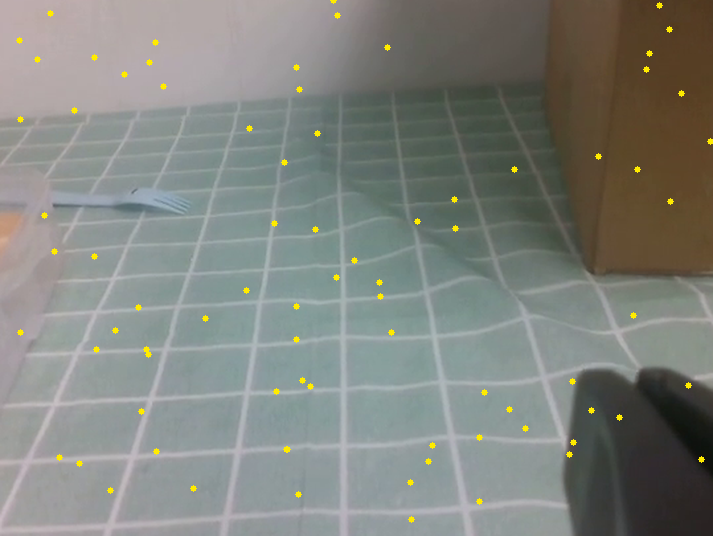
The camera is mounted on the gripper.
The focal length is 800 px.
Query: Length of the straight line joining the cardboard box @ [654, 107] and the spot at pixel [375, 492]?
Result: approximately 22.7cm
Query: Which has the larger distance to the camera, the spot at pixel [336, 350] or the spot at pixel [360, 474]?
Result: the spot at pixel [336, 350]
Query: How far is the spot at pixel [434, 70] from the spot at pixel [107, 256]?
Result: approximately 35.7cm
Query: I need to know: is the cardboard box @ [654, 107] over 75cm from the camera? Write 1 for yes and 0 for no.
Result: 0
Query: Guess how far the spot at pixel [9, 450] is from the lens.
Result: approximately 36.3cm
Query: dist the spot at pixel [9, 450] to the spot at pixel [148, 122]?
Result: approximately 41.6cm
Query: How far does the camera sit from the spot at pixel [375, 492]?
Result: approximately 32.5cm
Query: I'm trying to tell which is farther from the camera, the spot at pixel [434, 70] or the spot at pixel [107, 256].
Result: the spot at pixel [434, 70]
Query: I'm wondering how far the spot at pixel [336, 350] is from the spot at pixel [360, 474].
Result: approximately 8.7cm
